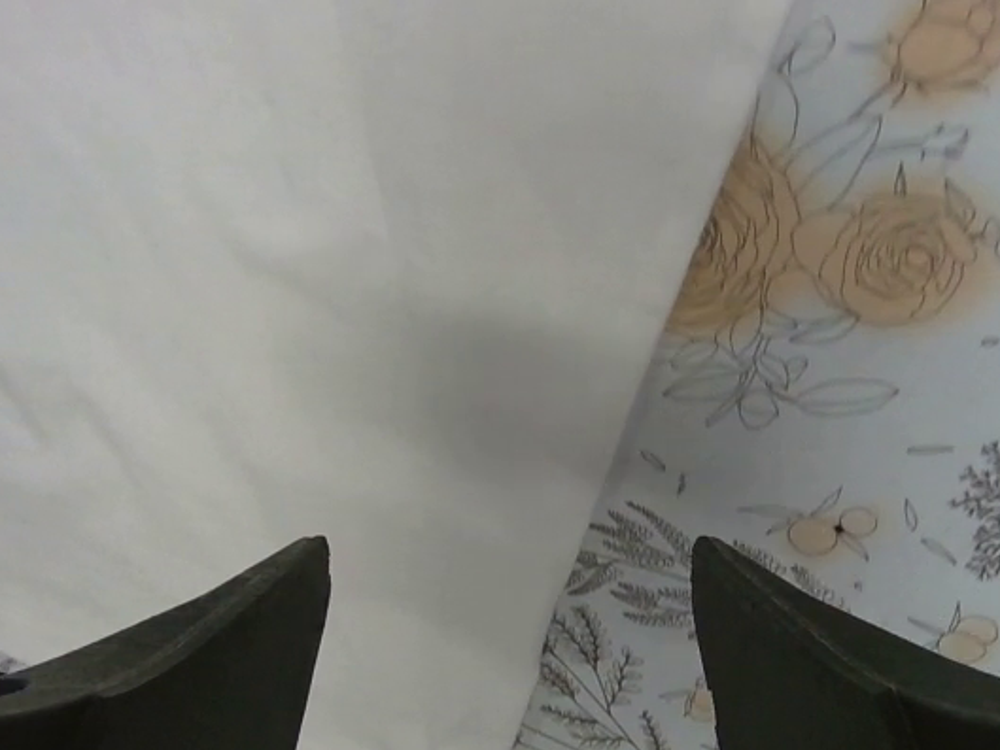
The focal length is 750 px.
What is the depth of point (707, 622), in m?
0.138
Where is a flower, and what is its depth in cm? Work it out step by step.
Pixel: (743, 254)
Edges: (708, 337), (778, 167)
Size in pixels = sqrt((778 - 708)**2 + (337 - 167)**2) = 184 px
Real size ~ 3.7 cm
Depth = focal length * real size / size in pixels = 750 * 3.7 / 184 = 15.1 cm
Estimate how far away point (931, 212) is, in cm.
14.5
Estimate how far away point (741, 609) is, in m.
0.116
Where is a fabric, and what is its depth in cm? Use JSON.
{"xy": [276, 272], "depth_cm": 18.5}
